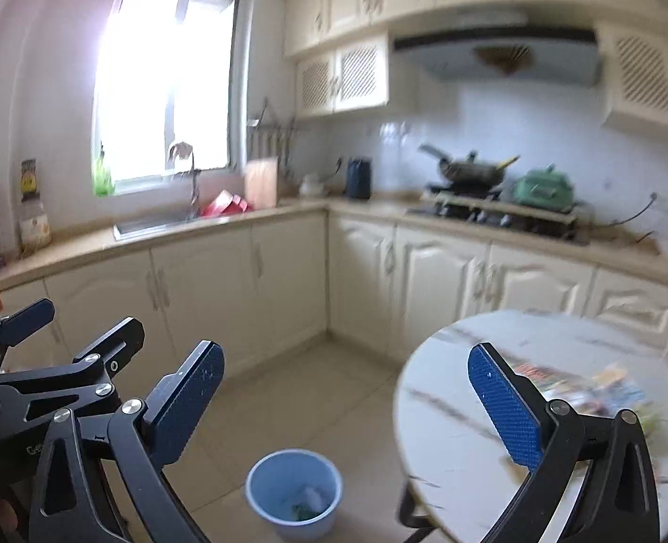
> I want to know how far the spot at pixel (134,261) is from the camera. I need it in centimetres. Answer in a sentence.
In camera coordinates, the spot at pixel (134,261) has a depth of 79.0 centimetres.
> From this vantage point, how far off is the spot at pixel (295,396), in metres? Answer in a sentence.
In this image, the depth of the spot at pixel (295,396) is roughly 1.179 metres.
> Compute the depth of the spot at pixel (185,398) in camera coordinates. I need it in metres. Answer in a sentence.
The distance from the camera to the spot at pixel (185,398) is 0.078 metres.
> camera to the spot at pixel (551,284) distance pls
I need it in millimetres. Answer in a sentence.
The depth of the spot at pixel (551,284) is 756 millimetres.
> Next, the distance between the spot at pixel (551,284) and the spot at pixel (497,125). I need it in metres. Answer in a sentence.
Measured in 3D, the distance from the spot at pixel (551,284) to the spot at pixel (497,125) is 0.881 metres.
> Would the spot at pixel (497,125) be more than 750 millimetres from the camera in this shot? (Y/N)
Y
